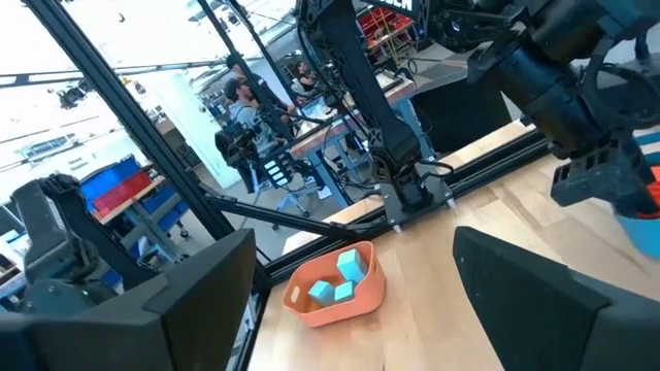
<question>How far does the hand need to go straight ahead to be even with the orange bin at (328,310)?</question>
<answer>11.4 in.</answer>
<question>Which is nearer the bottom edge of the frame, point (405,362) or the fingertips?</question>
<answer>Point (405,362).</answer>
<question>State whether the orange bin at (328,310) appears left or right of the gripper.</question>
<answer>Left.</answer>
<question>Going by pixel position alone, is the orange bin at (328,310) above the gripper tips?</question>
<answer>No.</answer>
